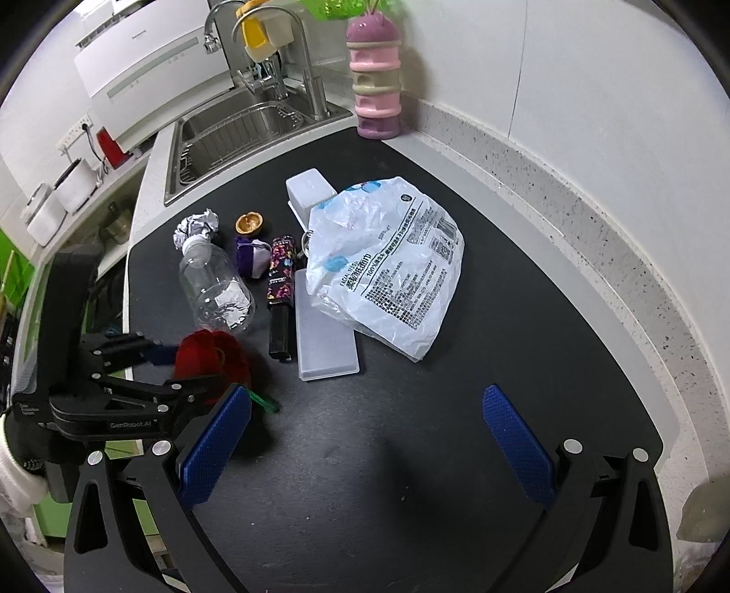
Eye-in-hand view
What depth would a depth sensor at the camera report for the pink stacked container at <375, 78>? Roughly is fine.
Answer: 29 cm.
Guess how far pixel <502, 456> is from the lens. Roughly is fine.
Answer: 18 cm.
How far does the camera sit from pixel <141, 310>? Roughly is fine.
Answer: 28 cm.
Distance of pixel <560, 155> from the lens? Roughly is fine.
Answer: 22 cm.
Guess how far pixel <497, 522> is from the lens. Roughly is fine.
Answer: 15 cm.
